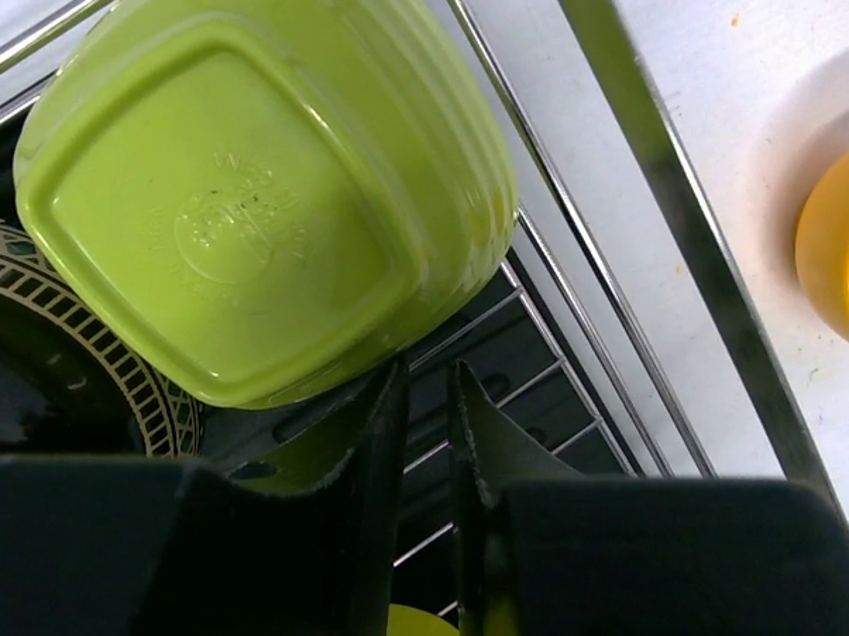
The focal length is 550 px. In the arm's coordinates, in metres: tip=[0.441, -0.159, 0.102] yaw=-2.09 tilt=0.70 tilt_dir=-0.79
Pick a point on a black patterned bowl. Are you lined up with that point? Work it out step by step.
Black patterned bowl: at (64, 371)
Going straight down, the gripper lands at: (390, 303)
Error right in the picture ≈ -0.082 m
Error up in the picture ≈ 0.010 m, after correcting for the viewing angle (in raw pixels, the point is below the landing spot)
Picture right, in the arm's axes = (cos(yaw), sin(yaw)) = (cos(-2.09), sin(-2.09)) = (-0.496, -0.868)
Picture up, in the arm's axes = (-sin(yaw), cos(yaw)) = (0.868, -0.496)
Move = error right × picture right + error up × picture up = -0.082 × (-0.496, -0.868) + 0.010 × (0.868, -0.496) = (0.049, 0.066) m
New position = tip + move = (0.441, -0.159) + (0.049, 0.066) = (0.490, -0.093) m
Distance to move = √(0.049² + 0.066²) = 0.082 m
Lined up (within 0.02 m)? 0.082 ≥ 0.02, so no
